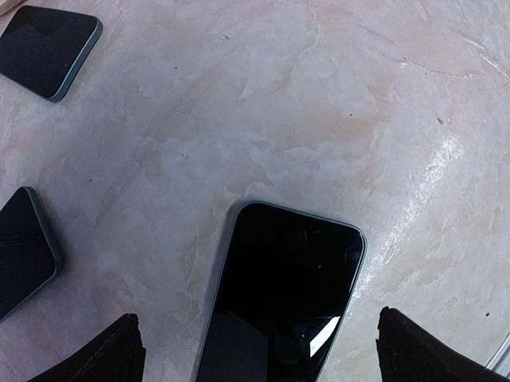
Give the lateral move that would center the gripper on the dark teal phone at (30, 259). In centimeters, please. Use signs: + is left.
16.3
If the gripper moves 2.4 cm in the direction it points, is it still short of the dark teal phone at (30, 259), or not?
yes
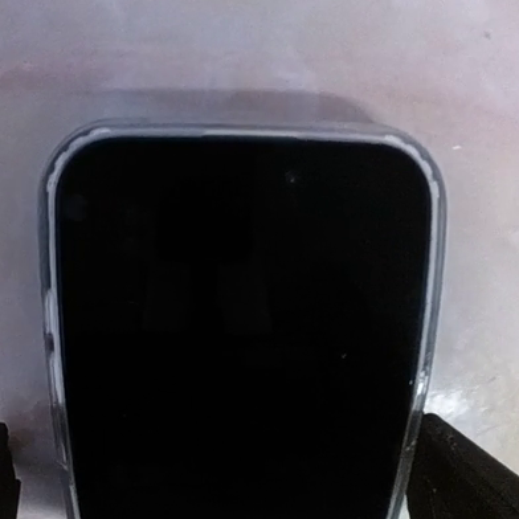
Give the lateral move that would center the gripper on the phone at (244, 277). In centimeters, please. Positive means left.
-0.6
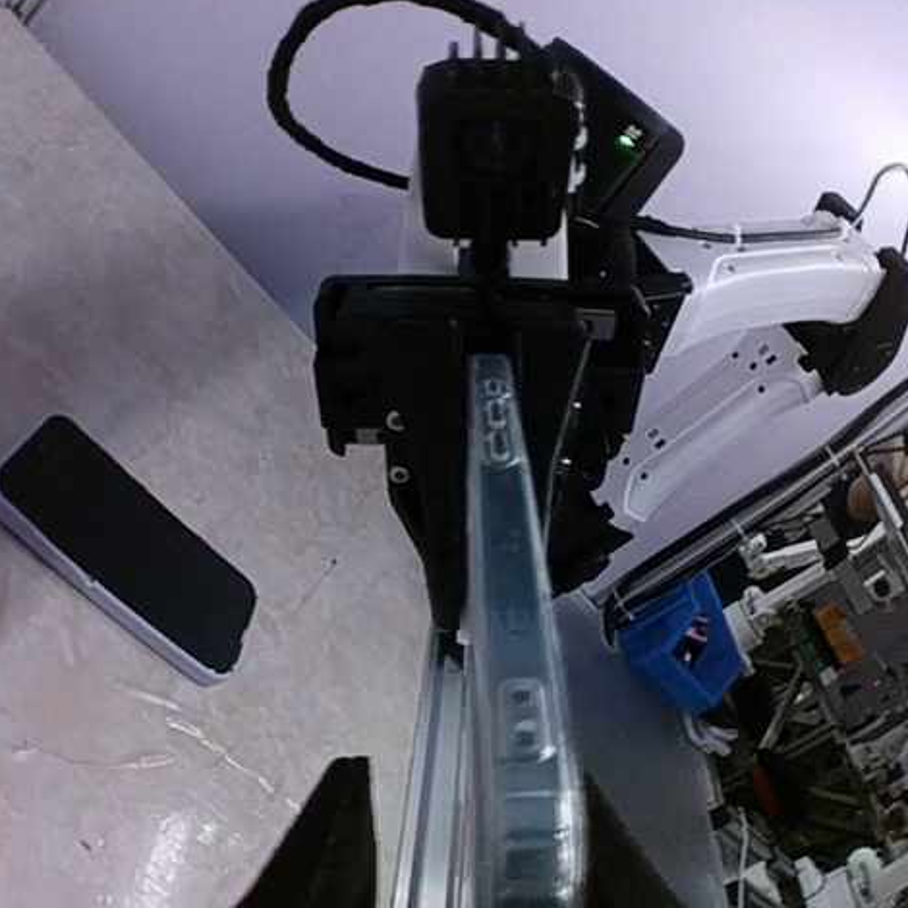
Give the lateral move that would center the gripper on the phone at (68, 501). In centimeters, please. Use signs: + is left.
17.7
